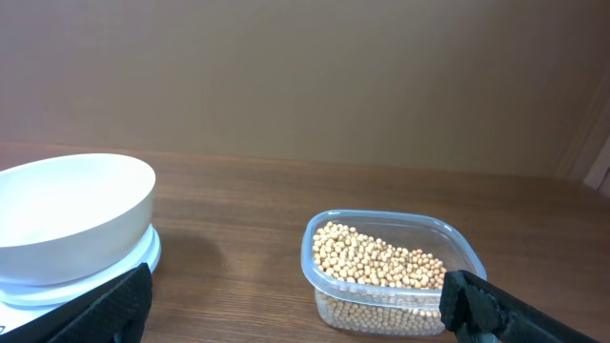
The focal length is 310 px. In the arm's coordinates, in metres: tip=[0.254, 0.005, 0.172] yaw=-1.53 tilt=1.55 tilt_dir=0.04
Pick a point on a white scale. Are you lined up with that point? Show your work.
White scale: at (29, 301)
Going straight down, the gripper lands: below the picture
Offset right in the picture ≈ -0.223 m
Offset up in the picture ≈ 0.114 m
Picture right, in the arm's axes = (cos(yaw), sin(yaw)) = (cos(-1.53), sin(-1.53)) = (0.041, -0.999)
Picture up, in the arm's axes = (-sin(yaw), cos(yaw)) = (0.999, 0.041)
Move = offset right × picture right + offset up × picture up = -0.223 × (0.041, -0.999) + 0.114 × (0.999, 0.041) = (0.105, 0.227) m
Goal = tip + move = (0.254, 0.005) + (0.105, 0.227) = (0.359, 0.232) m
Length of the move = √(0.105² + 0.227²) = 0.250 m
Lined up (within 0.02 m)? 0.250 ≥ 0.02, so no
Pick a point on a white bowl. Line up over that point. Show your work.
White bowl: at (77, 196)
Going straight down, the gripper lands: below the picture
Offset right in the picture ≈ -0.258 m
Offset up in the picture ≈ 0.241 m
Picture right, in the arm's axes = (cos(yaw), sin(yaw)) = (cos(-1.53), sin(-1.53)) = (0.041, -0.999)
Picture up, in the arm's axes = (-sin(yaw), cos(yaw)) = (0.999, 0.041)
Move = offset right × picture right + offset up × picture up = -0.258 × (0.041, -0.999) + 0.241 × (0.999, 0.041) = (0.230, 0.268) m
Goal = tip + move = (0.254, 0.005) + (0.230, 0.268) = (0.484, 0.273) m
Length of the move = √(0.230² + 0.268²) = 0.353 m
Lined up before the move (within 0.02 m)? 0.353 ≥ 0.02, so no
